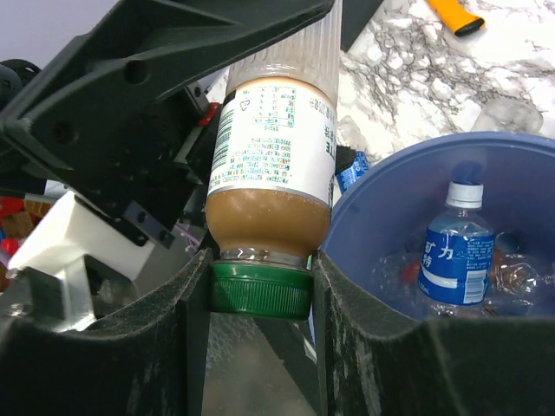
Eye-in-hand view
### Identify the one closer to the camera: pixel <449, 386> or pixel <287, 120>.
Pixel <449, 386>

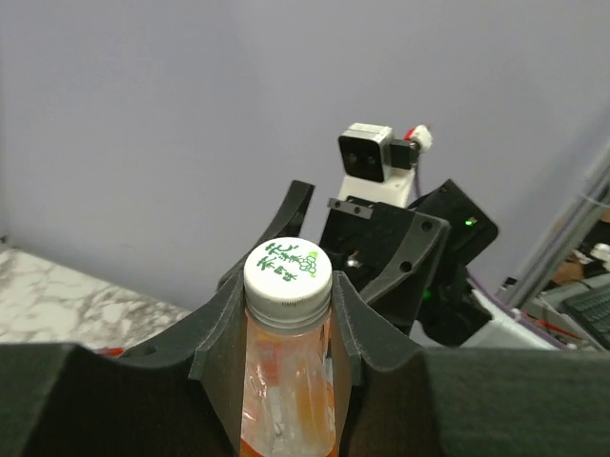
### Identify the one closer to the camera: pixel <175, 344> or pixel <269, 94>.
Pixel <175, 344>

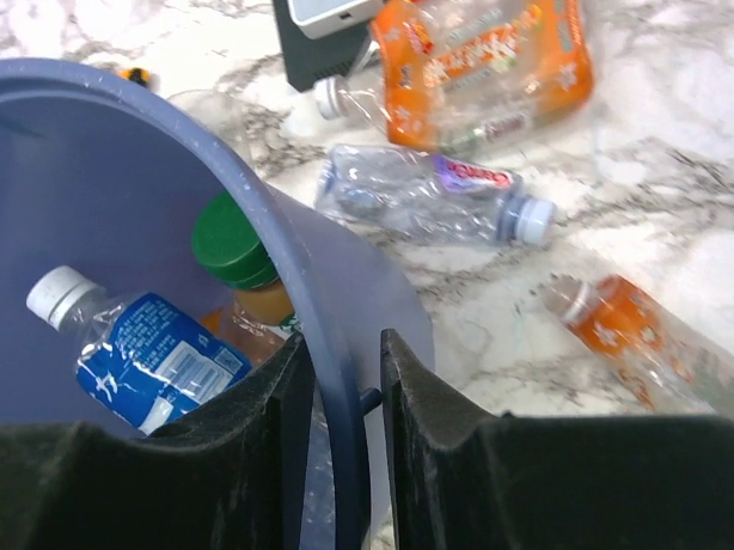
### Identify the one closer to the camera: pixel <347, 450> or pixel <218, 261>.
Pixel <347, 450>

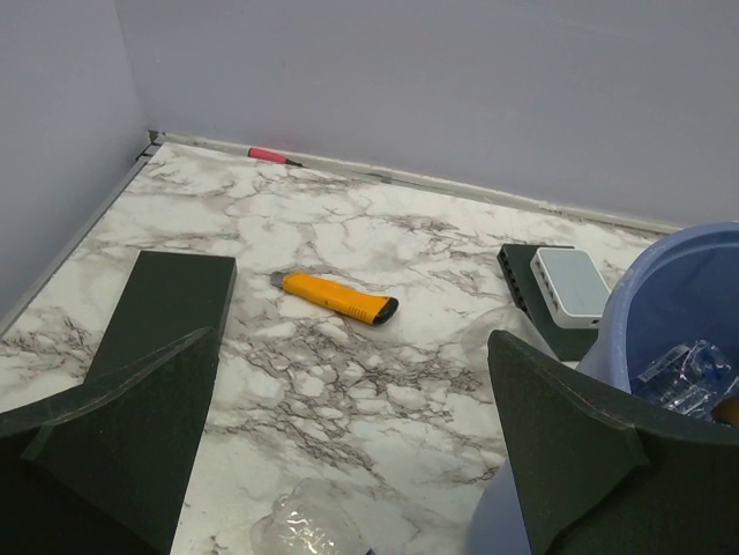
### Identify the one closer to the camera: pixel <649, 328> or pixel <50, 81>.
Pixel <649, 328>

